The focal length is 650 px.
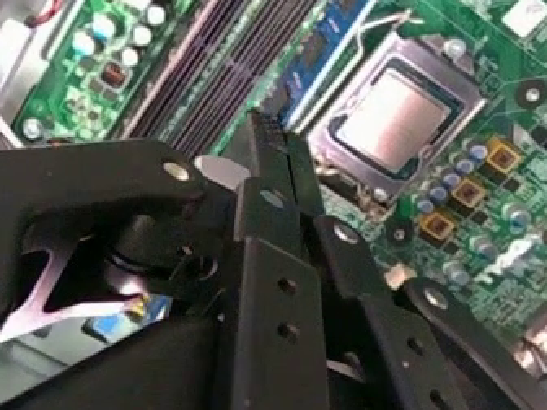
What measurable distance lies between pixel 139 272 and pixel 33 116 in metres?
0.158

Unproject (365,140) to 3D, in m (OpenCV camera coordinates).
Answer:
(0.034, -0.024, 0.248)

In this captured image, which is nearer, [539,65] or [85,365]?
[85,365]

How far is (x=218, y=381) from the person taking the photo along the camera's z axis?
7.8 centimetres

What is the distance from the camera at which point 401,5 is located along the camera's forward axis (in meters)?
0.228

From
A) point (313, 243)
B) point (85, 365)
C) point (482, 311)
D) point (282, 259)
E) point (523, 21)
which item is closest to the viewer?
point (85, 365)

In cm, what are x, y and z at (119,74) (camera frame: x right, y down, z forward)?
(-5.5, -4.7, 22.8)

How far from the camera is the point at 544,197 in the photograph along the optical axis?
271 millimetres

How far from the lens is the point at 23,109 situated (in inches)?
9.54

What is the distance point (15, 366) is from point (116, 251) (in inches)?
8.99

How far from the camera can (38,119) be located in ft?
0.797

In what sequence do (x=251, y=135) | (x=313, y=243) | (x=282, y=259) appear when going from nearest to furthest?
(x=282, y=259), (x=313, y=243), (x=251, y=135)

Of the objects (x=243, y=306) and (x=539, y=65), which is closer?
(x=243, y=306)

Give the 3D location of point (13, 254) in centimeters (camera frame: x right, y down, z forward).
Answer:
(-3.3, 0.6, 7.9)

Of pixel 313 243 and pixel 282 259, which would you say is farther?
pixel 313 243

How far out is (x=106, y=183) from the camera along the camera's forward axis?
102 millimetres

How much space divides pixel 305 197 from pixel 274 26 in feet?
0.342

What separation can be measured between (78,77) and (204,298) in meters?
0.156

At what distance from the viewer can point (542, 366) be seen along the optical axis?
30.0cm

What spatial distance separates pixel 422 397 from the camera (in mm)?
88

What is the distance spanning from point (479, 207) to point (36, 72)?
0.185m

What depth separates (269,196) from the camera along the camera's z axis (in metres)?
0.129

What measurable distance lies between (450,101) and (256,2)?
8.0 centimetres
